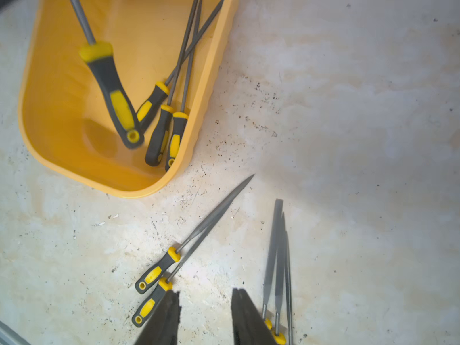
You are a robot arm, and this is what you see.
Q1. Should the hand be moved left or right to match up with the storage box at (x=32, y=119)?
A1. left

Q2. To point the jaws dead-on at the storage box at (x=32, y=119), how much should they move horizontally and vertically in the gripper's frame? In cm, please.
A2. left 17.1, up 5.3

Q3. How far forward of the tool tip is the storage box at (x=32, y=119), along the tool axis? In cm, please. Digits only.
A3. 12.9

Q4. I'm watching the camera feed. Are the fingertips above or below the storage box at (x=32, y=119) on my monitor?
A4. below

